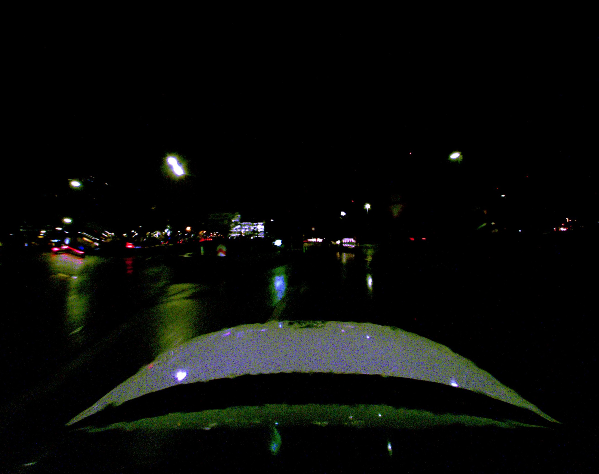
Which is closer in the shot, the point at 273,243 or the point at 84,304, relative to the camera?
the point at 84,304

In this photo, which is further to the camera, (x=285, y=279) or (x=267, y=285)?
(x=285, y=279)

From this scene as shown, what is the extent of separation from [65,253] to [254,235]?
2498 centimetres

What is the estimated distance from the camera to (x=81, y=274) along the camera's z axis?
3373cm

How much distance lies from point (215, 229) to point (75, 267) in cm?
3559

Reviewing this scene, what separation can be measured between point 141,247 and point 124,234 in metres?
17.5

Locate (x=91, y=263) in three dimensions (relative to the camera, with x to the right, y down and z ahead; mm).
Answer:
(-32699, 4171, 34573)

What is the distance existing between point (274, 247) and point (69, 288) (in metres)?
21.7

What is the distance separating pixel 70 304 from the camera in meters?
5.44

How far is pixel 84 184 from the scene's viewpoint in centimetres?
3356

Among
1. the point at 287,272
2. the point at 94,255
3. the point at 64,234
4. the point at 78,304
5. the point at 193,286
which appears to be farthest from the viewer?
the point at 94,255

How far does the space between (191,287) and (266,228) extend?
27209mm

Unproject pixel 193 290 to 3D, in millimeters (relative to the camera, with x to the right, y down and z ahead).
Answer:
(-3327, 1626, 6781)

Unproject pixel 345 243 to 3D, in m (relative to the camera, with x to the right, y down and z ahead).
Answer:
(5.62, 0.98, 29.84)

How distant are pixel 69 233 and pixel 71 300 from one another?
39.4m

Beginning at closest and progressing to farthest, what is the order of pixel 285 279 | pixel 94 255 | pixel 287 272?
pixel 285 279, pixel 287 272, pixel 94 255

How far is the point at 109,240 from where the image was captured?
36102 millimetres

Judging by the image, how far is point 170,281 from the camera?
8.19 metres

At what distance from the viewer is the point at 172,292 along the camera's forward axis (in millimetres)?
6476

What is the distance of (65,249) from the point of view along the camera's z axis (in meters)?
30.2

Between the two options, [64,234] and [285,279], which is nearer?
[285,279]

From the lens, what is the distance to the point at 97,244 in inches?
1381

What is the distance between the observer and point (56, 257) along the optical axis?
97.1ft
